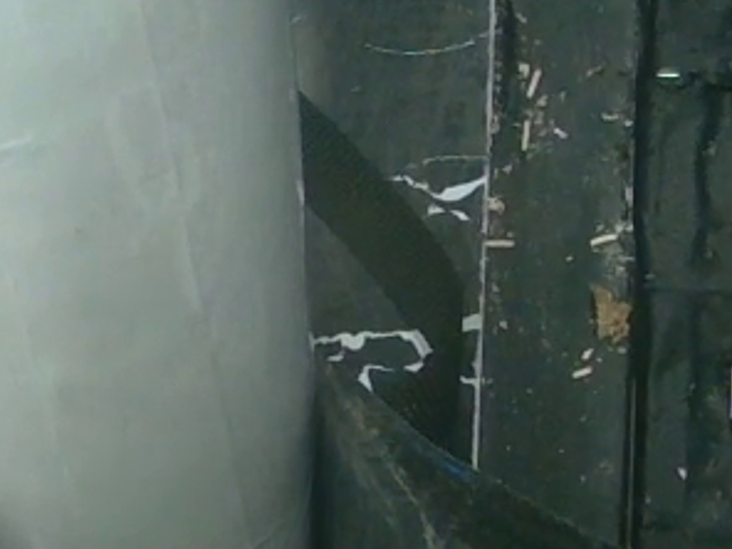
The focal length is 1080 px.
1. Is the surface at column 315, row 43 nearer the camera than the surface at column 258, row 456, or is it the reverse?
The surface at column 258, row 456 is nearer.
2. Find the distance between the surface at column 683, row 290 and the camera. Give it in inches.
It's about 10.8 in away.
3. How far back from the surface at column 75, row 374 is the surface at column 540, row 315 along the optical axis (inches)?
Looks like 7.1 in.
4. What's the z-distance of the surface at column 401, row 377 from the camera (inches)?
The surface at column 401, row 377 sits about 10.7 in away.
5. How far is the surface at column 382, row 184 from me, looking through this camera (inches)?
Close to 10.9 in.
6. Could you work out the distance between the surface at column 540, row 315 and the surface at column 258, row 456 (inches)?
~6.8 in
